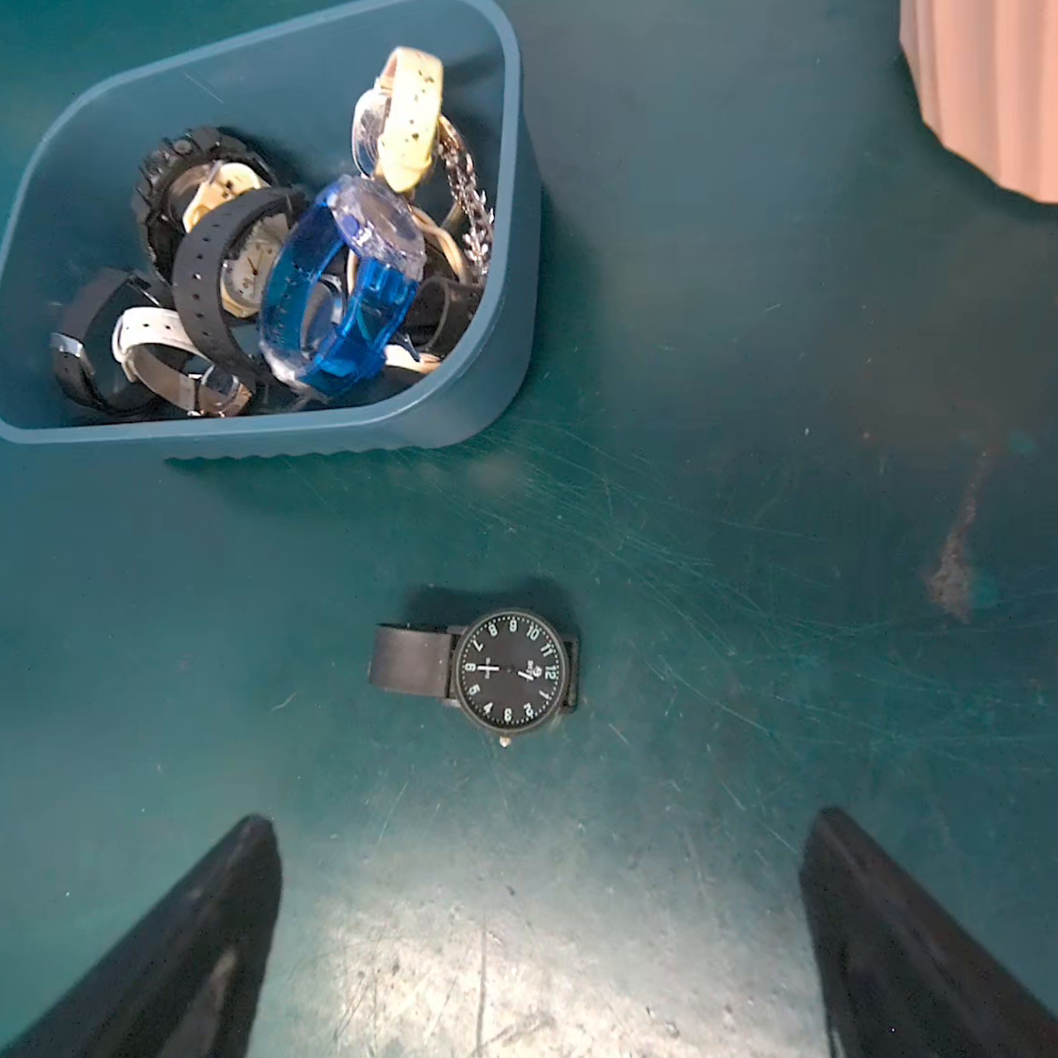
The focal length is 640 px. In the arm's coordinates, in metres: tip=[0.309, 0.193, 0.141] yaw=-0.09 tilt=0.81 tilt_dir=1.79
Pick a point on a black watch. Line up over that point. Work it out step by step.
Black watch: at (497, 667)
Spot straight below the gripper: (644, 786)
Offset right in the image ≈ -0.046 m
Offset up in the image ≈ 0.036 m
Image right, in the arm's axes = (cos(yaw), sin(yaw)) = (cos(-0.09), sin(-0.09)) = (0.996, -0.090)
Image up, in the arm's axes = (-sin(yaw), cos(yaw)) = (0.090, 0.996)
Move = offset right * image right + offset up * image up = -0.046 * (0.996, -0.090) + 0.036 * (0.090, 0.996) = (-0.043, 0.040) m
New position = tip + move = (0.309, 0.193) + (-0.043, 0.040) = (0.266, 0.233) m
Distance to move = sqrt((-0.043)^2 + 0.040^2) = 0.059 m
Already lined up (within 0.02 m)? 0.059 >= 0.02, so no
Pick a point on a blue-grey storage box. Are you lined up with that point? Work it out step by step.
Blue-grey storage box: at (276, 85)
Spot straight below the gripper: (644, 786)
Offset right in the image ≈ -0.138 m
Offset up in the image ≈ 0.266 m
Image right, in the arm's axes = (cos(yaw), sin(yaw)) = (cos(-0.09), sin(-0.09)) = (0.996, -0.090)
Image up, in the arm's axes = (-sin(yaw), cos(yaw)) = (0.090, 0.996)
Move = offset right * image right + offset up * image up = -0.138 * (0.996, -0.090) + 0.266 * (0.090, 0.996) = (-0.114, 0.277) m
New position = tip + move = (0.309, 0.193) + (-0.114, 0.277) = (0.195, 0.470) m
Distance to move = sqrt((-0.114)^2 + 0.277^2) = 0.300 m
Lined up (within 0.02 m)? 0.300 >= 0.02, so no
